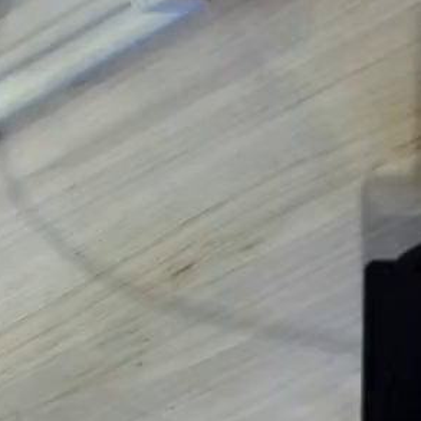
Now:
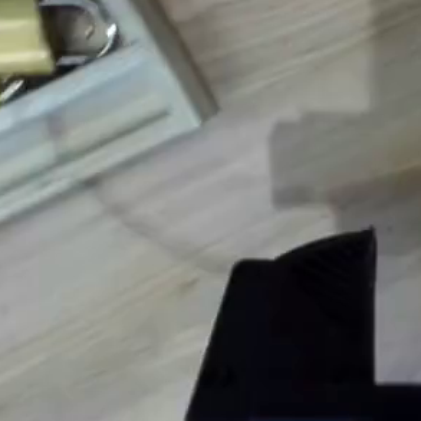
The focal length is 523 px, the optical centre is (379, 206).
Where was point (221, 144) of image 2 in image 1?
[216, 51]
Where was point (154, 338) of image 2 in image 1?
[140, 344]
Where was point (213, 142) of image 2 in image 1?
[203, 49]
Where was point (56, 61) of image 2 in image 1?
out of view
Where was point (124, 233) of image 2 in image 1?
[83, 194]
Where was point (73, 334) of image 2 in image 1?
[29, 338]
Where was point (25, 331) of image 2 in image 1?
out of view
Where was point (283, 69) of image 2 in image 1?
out of view
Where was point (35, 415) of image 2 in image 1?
out of view
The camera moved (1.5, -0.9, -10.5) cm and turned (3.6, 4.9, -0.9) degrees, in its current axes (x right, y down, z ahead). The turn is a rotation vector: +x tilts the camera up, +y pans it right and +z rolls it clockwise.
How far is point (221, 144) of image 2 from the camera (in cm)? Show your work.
In image 1: (216, 51)
Lens distortion: small
With the camera's turn undone = (216, 51) rotated by (-3.6, -4.9, 0.9) degrees = (171, 79)
Shift in y = 79 - 144 = -65 px
Pixels from centre = 79 - 206 = -127 px
Depth = (focal length * move down - pixels from centre * move ahead) / shift = (523 * (-0.9) - (-127) * (-10.5)) / (-65) = (-470.7 - 1333.5) / (-65) = -1804.2 / (-65) = 27.8 cm
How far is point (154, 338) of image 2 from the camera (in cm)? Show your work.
In image 1: (140, 344)
Lens distortion: small
With the camera's turn undone = (140, 344) rotated by (-3.6, -4.9, 0.9) degrees = (76, 383)
Shift in x = 76 - 154 = -78 px
Pixels from centre = 76 - 379 = -303 px
Depth = (focal length * move right - pixels from centre * move ahead) / shift = (523 * 1.5 - (-303) * (-10.5)) / (-78) = (784.5 - 3181.5) / (-78) = -2397 / (-78) = 30.7 cm
